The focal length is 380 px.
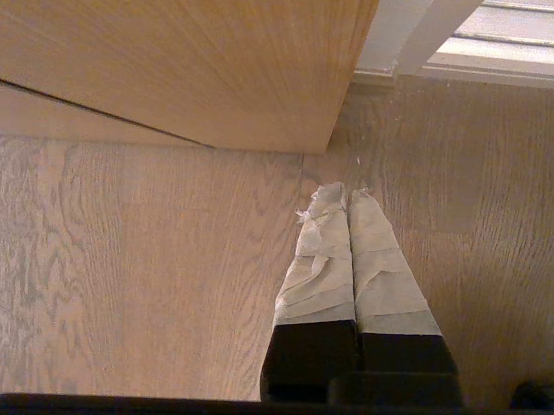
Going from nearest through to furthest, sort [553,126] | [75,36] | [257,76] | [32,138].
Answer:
[75,36] < [257,76] < [553,126] < [32,138]

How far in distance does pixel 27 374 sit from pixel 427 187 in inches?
26.49

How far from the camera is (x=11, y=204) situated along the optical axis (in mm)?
587

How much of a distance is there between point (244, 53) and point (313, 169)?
43.5 centimetres

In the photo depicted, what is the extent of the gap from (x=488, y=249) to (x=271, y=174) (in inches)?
13.23

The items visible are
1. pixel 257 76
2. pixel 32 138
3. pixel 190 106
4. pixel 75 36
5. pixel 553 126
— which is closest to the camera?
pixel 75 36

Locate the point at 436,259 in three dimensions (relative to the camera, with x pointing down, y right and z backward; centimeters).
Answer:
(7.7, 23.5, -53.1)

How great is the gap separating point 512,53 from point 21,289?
2.513ft

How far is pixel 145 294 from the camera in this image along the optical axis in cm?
57.7

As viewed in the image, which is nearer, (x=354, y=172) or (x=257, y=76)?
(x=257, y=76)

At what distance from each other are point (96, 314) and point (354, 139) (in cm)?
46.7

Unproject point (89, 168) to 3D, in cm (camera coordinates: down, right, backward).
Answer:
(-5.7, -27.4, -57.1)

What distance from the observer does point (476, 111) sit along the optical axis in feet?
1.677

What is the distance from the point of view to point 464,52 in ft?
1.468

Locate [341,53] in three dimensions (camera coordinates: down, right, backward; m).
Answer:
(-0.042, 0.018, -0.102)

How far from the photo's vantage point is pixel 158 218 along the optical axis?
22.29 inches

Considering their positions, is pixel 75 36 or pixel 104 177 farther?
pixel 104 177

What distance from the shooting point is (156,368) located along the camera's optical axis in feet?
1.913

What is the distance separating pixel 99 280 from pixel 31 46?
52.5cm

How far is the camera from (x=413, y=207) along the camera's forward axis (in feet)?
1.737

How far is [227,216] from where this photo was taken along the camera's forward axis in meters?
0.556

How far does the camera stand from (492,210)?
51.9 centimetres

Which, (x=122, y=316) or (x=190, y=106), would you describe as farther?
(x=122, y=316)
